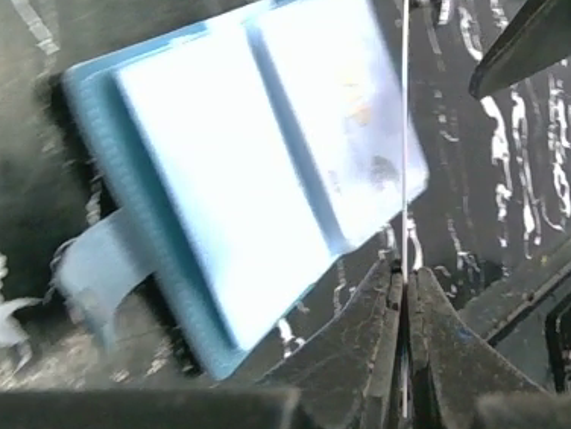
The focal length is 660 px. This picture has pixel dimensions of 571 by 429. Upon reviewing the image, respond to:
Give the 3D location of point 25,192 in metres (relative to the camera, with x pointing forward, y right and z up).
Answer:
(0.187, -0.066, 0.006)

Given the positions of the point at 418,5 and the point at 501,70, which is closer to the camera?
the point at 501,70

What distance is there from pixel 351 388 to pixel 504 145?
0.362 meters

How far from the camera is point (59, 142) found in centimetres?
19.5

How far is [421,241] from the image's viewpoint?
1.072 feet

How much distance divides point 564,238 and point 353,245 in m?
0.286

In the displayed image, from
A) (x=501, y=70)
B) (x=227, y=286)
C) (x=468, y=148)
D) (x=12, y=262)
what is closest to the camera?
(x=12, y=262)

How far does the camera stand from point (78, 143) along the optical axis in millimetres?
198

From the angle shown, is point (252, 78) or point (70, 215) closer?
point (70, 215)

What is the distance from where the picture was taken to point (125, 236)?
204 millimetres

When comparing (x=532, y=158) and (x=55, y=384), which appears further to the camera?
(x=532, y=158)

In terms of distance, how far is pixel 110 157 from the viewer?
19.4 centimetres

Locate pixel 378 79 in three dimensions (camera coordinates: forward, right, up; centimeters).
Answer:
(27.5, 4.0, 5.7)

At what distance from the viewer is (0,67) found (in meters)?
0.185

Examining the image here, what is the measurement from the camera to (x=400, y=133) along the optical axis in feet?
0.929

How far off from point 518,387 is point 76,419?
0.174 feet

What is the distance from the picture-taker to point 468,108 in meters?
0.376

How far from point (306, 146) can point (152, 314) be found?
8.1 cm

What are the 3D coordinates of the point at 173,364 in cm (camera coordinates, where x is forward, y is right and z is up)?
(21.6, -3.3, -4.7)

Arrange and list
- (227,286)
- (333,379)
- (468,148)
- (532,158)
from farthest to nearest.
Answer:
(532,158) > (468,148) > (227,286) > (333,379)

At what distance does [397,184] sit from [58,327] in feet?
0.477

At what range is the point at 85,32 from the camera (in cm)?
20.2

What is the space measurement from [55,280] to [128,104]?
0.169 ft
